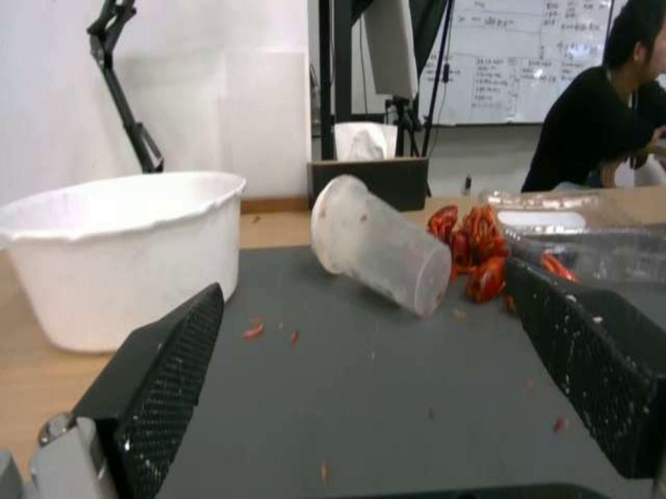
### Tell me: the spot at (318, 360) or the spot at (536, 284), which is nearer the camera?
The spot at (536, 284).

### The spot at (363, 112) and the spot at (497, 273): which one is nearer to the camera?
The spot at (497, 273).

### Where along the depth axis is the spot at (281, 351), counting from the camera?
Roughly 288 mm.

### How far does the spot at (639, 459) lie from the point of view of this shot?
Roughly 70 mm.

### Checking: how far is the spot at (193, 363) from my camera right now?
Roughly 95 mm.

### Based on this photo, what's the distance between the spot at (363, 112) and the spot at (536, 284)?
Roughly 2464 mm.

